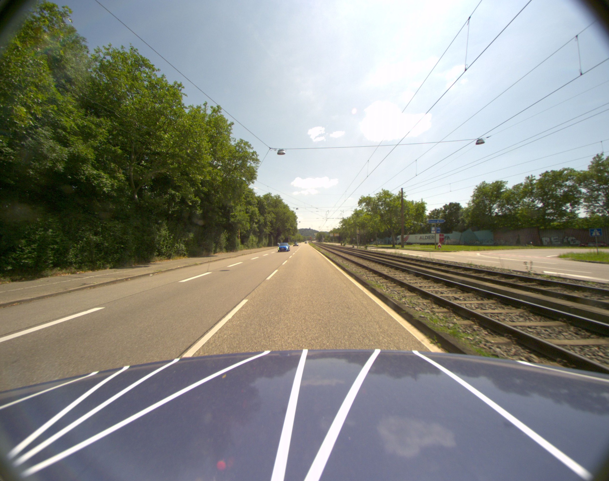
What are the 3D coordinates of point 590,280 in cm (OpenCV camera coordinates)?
(1067, 142, 802)

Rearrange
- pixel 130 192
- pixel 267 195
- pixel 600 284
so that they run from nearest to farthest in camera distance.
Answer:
1. pixel 600 284
2. pixel 130 192
3. pixel 267 195

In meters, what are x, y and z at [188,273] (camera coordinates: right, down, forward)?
(-6.97, 1.82, 12.70)

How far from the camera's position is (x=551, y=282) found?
24.6ft

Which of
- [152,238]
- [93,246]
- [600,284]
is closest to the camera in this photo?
[600,284]

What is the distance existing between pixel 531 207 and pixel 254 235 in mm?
66941

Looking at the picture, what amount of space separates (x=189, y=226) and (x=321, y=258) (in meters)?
14.4

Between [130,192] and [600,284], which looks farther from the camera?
[130,192]

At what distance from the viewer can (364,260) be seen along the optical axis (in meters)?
16.9

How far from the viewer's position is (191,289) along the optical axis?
8.28 meters

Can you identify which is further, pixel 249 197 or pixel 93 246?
pixel 249 197

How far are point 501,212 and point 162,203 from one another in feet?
246

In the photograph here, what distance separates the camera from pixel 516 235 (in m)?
54.5

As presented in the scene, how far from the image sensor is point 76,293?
314 inches

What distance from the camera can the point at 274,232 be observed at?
225ft

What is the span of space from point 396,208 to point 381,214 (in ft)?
14.7

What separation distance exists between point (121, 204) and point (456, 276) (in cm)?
1911

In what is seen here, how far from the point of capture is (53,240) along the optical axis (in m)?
10.5

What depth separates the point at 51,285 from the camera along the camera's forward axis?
350 inches

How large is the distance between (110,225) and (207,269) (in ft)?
21.3

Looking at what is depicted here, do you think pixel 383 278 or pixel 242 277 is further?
pixel 242 277

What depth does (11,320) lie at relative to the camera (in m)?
5.34

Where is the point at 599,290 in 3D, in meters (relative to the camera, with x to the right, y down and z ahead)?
(8.45, 1.38, 6.15)
